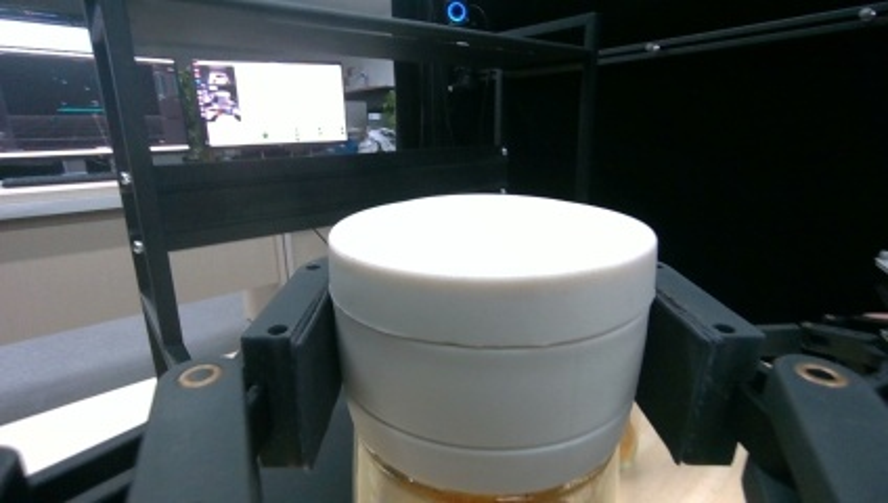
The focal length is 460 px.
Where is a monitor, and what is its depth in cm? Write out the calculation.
Pixel: (273, 103)
Edge pixels: (200, 103), (344, 103)
Span in the image = 344 - 200 = 144 px
True span ≈ 56.7 cm
Distance = focal length × true span / span in the image = 460 × 56.7 / 144 = 181.1 cm
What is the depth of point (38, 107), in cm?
138.2
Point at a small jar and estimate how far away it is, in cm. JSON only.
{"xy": [491, 288], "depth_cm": 6.3}
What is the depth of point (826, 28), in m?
0.76
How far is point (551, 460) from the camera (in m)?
0.07
